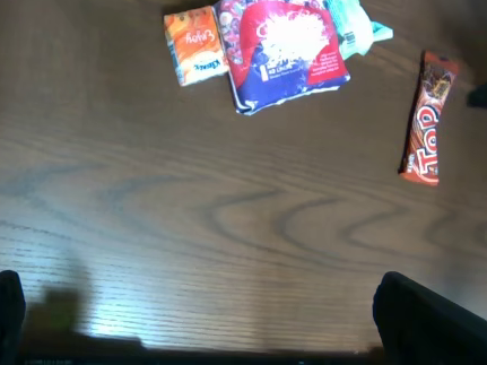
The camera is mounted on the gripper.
Determine the physical width of the orange packet at x=191, y=26. I need it in centimetres. Digits only.
Answer: 5.4
how far away is the red wrapper from the camera in this shot
I need it in centimetres. Digits only.
Answer: 49.0
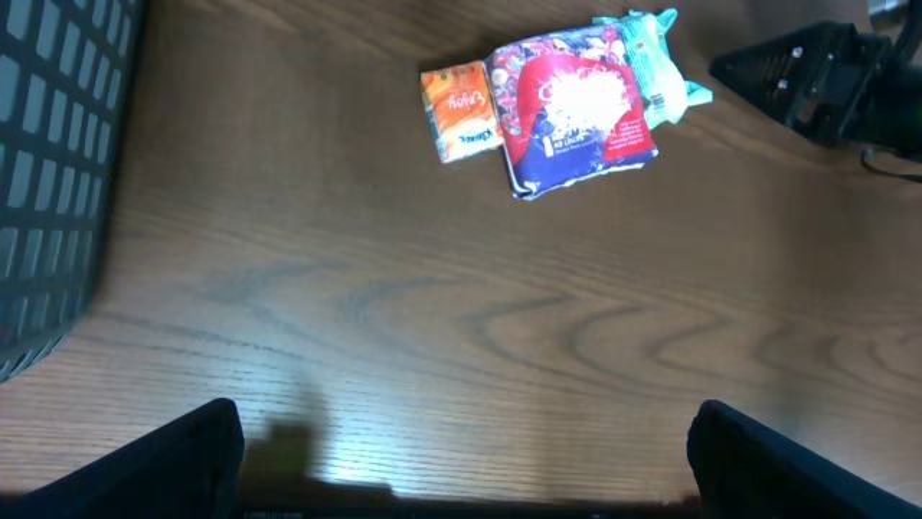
how far away is the orange packet from the camera in this shot
I need it in centimetres. Digits only.
Answer: 38.5
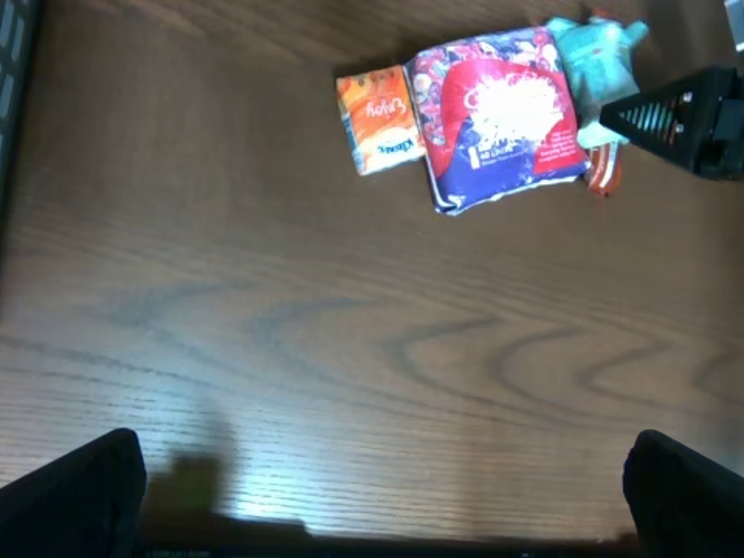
how far away is the orange packet at x=374, y=98 from the camera in this shot
I need it in centimetres. Digits only.
Answer: 38.5
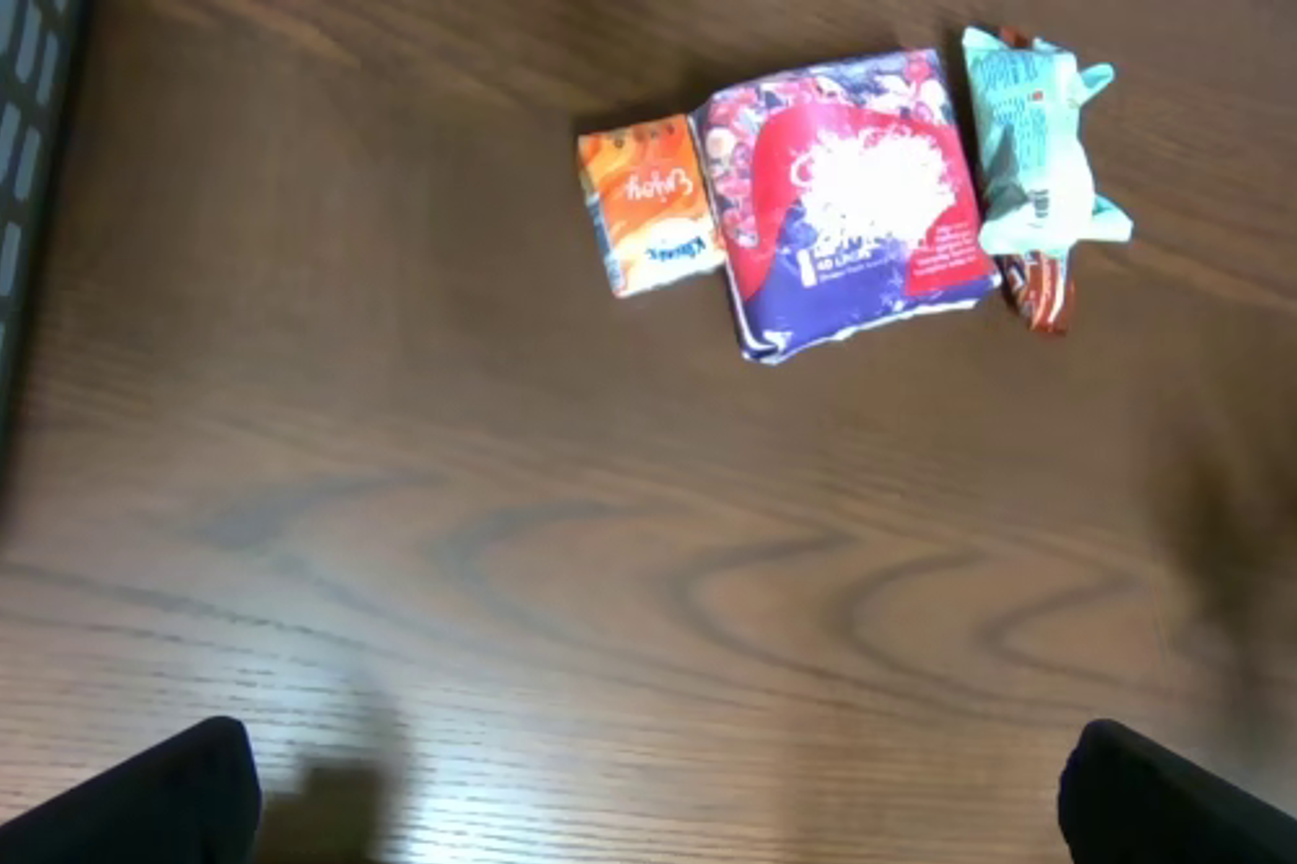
how far away is the orange packet at x=642, y=177 from the camera in this shot
I need it in centimetres. Digits only.
Answer: 38.7
